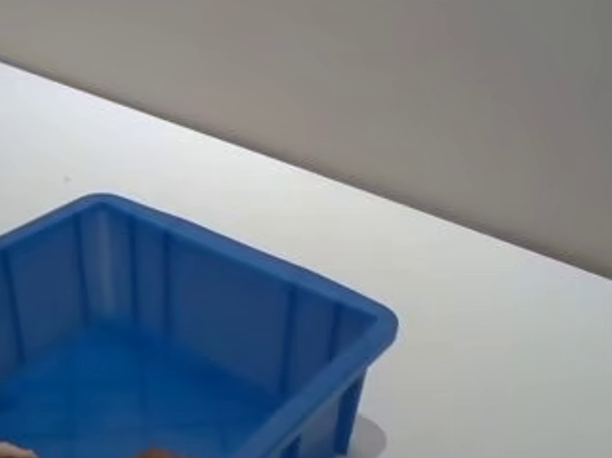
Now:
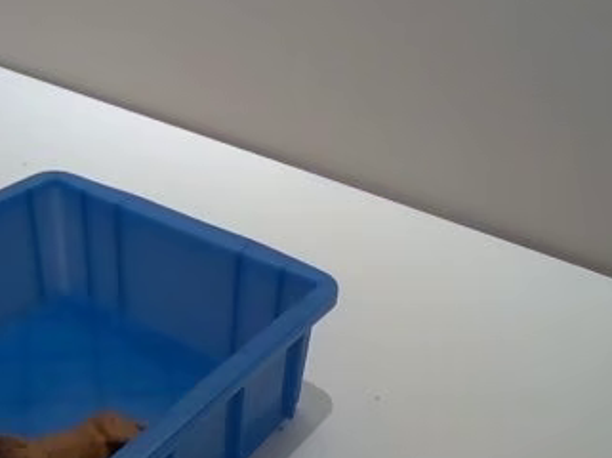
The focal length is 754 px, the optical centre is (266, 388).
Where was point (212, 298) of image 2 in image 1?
[264, 328]
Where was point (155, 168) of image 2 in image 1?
[199, 184]
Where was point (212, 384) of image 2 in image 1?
[271, 429]
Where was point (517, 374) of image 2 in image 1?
[579, 408]
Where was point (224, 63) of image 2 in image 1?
[270, 76]
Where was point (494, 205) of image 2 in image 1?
[551, 225]
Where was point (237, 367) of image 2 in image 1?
[296, 410]
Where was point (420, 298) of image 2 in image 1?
[475, 324]
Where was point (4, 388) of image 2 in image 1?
[49, 418]
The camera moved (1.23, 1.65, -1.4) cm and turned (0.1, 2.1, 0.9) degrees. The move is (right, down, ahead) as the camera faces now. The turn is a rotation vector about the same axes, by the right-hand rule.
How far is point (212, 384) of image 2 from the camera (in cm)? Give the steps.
Match in image 1: (271, 429)
Lens distortion: small
Corrected for the turn = (271, 429) rotated by (-0.1, -2.1, -0.9) degrees = (244, 430)
Shift in y = 430 - 384 = 46 px
Pixels from centre = 430 - 388 = 42 px
Depth = (focal length * move down - pixels from centre * move ahead) / shift = (754 * 1.65 - 42 * (-1.4)) / 46 = (1244.1 - (-58.8)) / 46 = 1302.9 / 46 = 28.3 cm
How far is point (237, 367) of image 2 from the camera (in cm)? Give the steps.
Match in image 1: (296, 410)
Lens distortion: small
Corrected for the turn = (296, 410) rotated by (-0.1, -2.1, -0.9) degrees = (269, 411)
Shift in y = 411 - 367 = 44 px
Pixels from centre = 411 - 388 = 23 px
Depth = (focal length * move down - pixels from centre * move ahead) / shift = (754 * 1.65 - 23 * (-1.4)) / 44 = (1244.1 - (-32.2)) / 44 = 1276.3 / 44 = 29.0 cm
